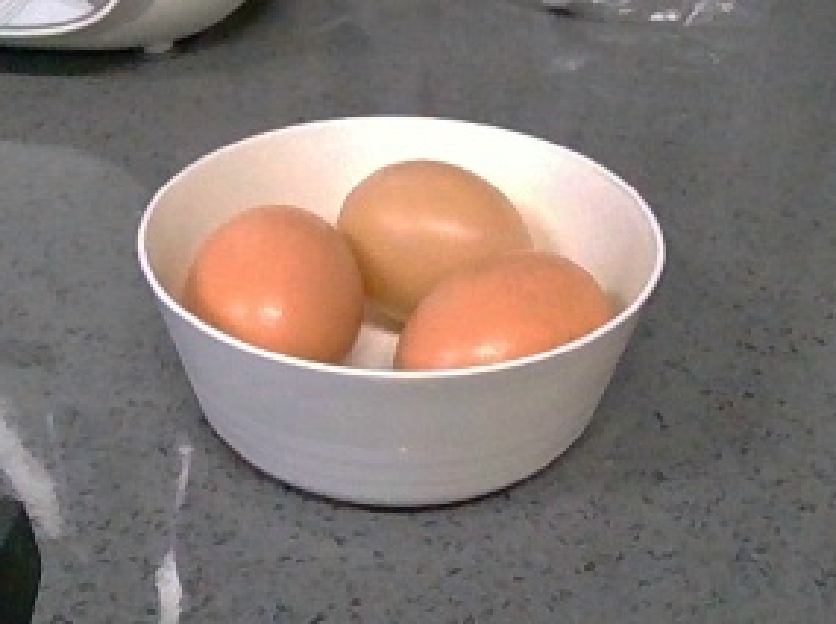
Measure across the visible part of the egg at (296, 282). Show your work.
Real span ≈ 4.1 cm
Edges: (199, 247), (362, 306)
Span in the image = √((362 − 199)² + (306 − 247)²) = 173 px
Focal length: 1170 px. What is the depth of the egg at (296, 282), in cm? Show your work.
Depth = focal length × real span / span in the image = 1170 × 4.1 / 173 = 27.7 cm
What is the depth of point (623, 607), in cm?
23.4
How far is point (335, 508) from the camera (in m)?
0.259
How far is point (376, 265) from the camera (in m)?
0.292
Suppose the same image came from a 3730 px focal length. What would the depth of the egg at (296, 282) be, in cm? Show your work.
Depth = focal length × real span / span in the image = 3730 × 4.1 / 173 = 88.4 cm
